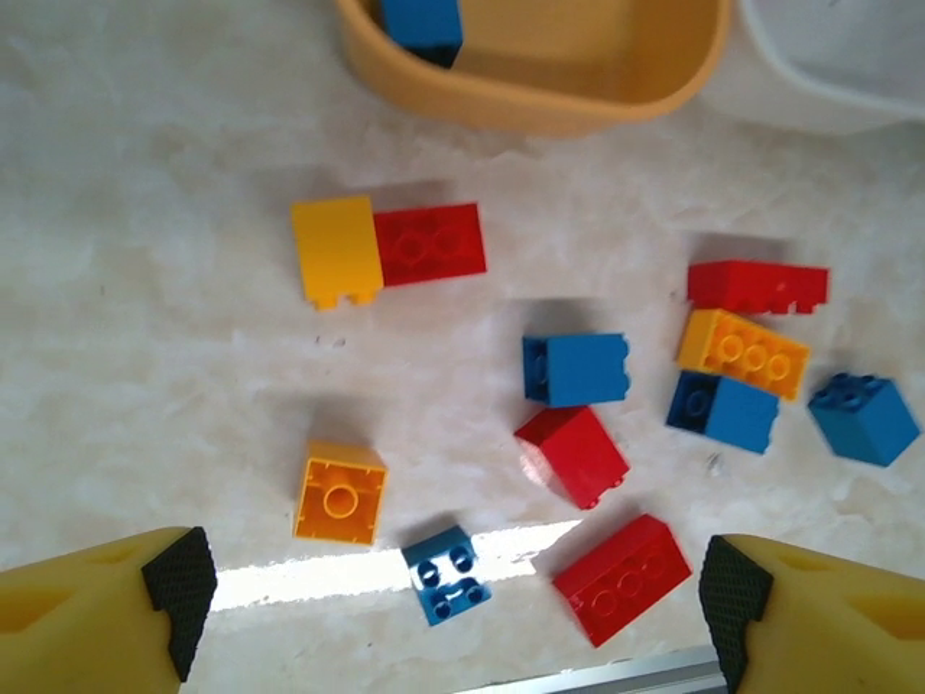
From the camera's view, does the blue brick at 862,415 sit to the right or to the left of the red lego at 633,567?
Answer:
Right
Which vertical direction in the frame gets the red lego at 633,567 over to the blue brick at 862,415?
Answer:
Up
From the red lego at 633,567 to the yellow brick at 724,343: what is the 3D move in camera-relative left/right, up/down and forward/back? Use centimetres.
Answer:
Right: 5.0 cm / up: 11.1 cm / forward: 1.1 cm
